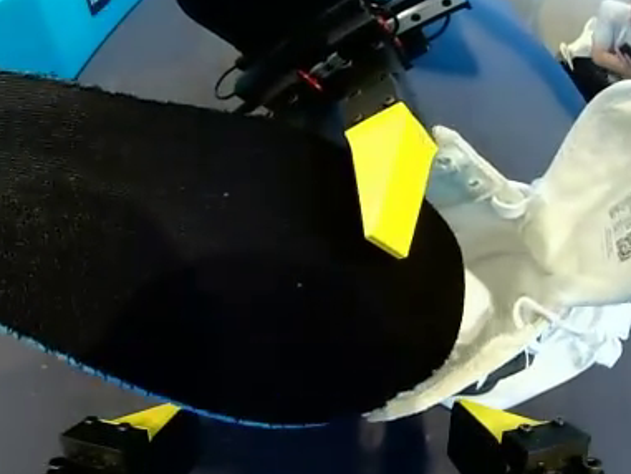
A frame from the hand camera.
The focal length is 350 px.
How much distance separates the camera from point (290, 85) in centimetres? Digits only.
14.6
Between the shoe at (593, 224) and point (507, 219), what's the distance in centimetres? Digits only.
3.8
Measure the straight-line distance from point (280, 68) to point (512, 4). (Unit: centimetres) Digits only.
224.8
